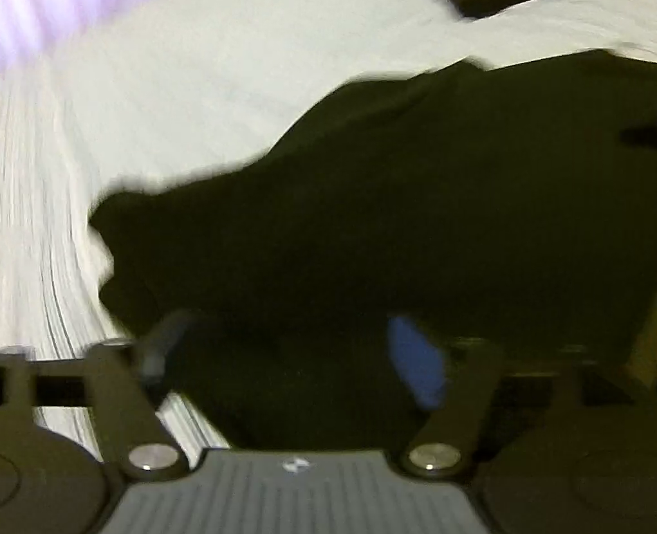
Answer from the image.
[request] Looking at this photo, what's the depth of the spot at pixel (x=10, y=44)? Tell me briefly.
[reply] Roughly 148.5 cm from the viewpoint.
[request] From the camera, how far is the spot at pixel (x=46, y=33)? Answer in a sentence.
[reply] The camera is 154.8 cm from the spot at pixel (x=46, y=33).
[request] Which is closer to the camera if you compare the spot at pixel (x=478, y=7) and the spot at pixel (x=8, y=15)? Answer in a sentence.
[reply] That would be the spot at pixel (x=478, y=7).
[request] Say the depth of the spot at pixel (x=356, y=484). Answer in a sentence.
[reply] The camera is 6.6 cm from the spot at pixel (x=356, y=484).
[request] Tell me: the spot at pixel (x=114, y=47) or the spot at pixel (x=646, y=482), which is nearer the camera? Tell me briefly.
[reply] The spot at pixel (x=646, y=482), I think.
